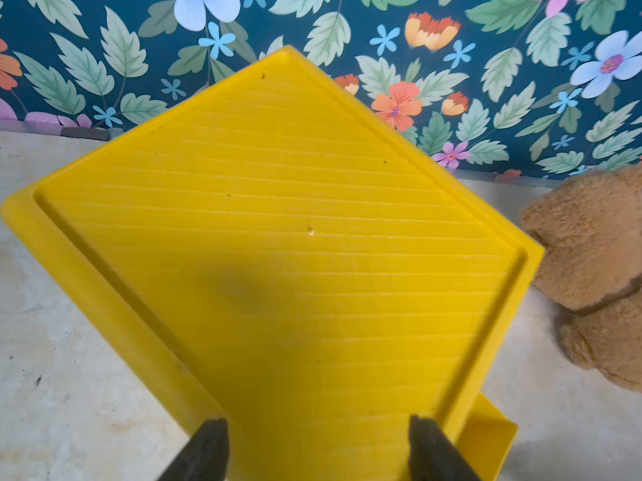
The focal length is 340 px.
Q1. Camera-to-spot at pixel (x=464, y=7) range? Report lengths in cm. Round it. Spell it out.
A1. thirty-six centimetres

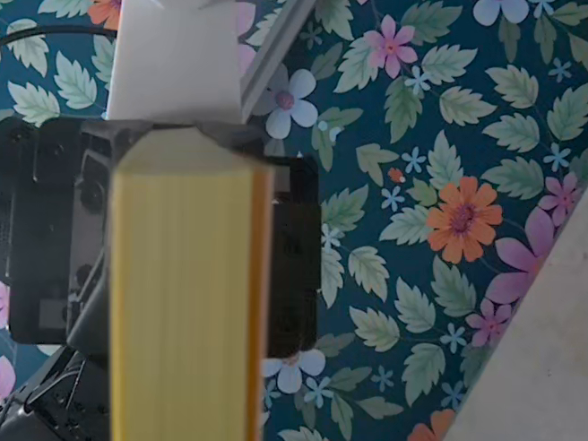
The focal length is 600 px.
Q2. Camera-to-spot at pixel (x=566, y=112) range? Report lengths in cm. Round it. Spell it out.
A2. eighty centimetres

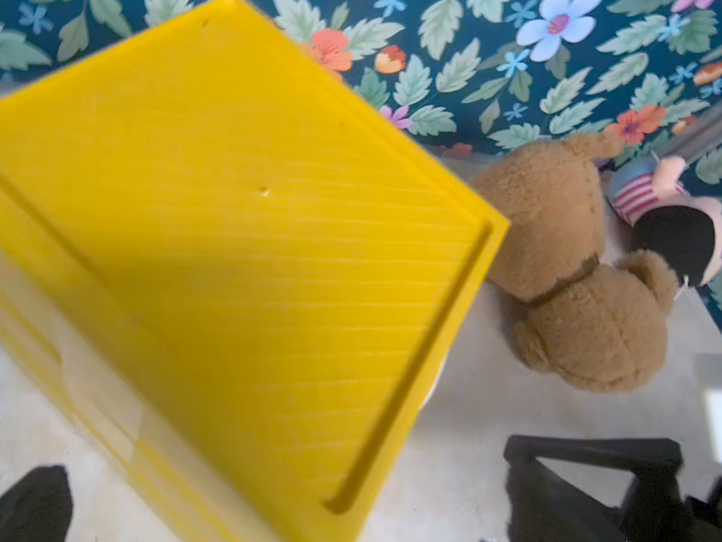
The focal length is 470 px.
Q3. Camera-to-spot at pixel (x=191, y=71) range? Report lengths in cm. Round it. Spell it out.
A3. twenty-two centimetres

